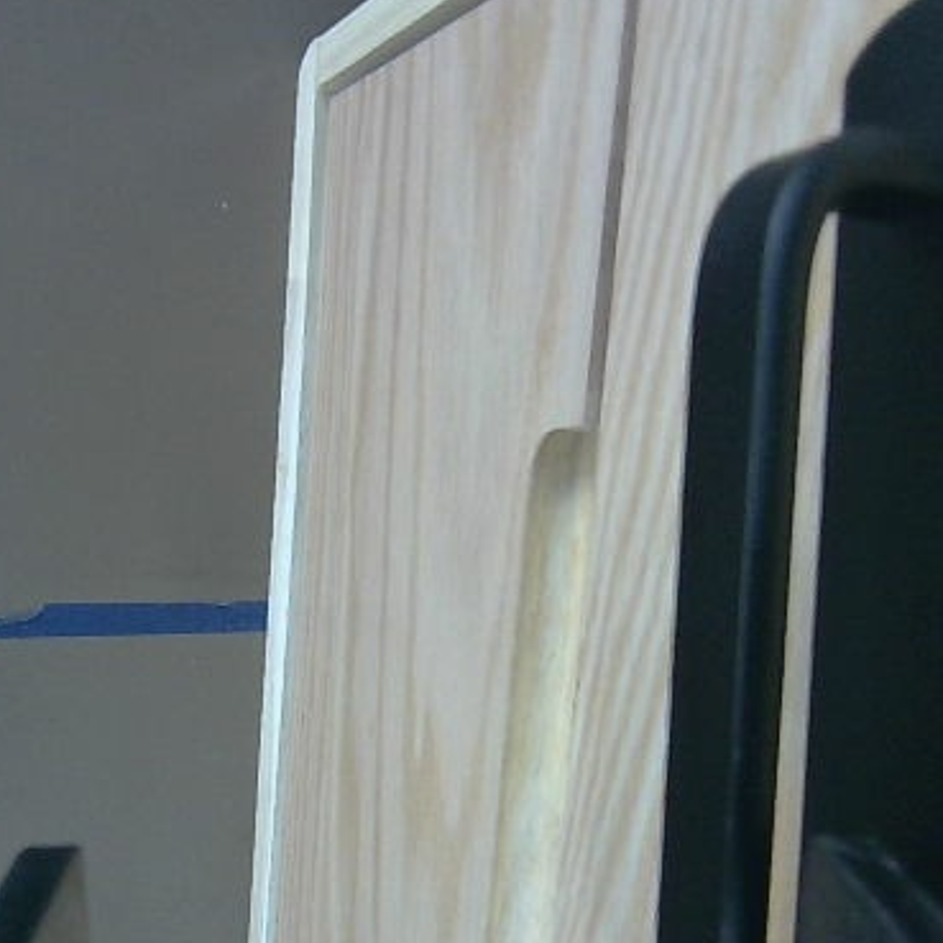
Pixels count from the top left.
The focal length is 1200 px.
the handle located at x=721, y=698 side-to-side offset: right 3.3 centimeters
